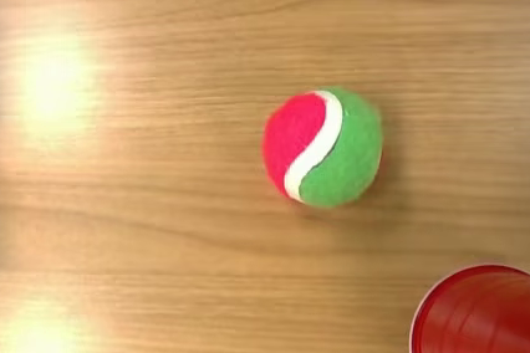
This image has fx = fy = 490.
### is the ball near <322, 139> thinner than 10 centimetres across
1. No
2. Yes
2.

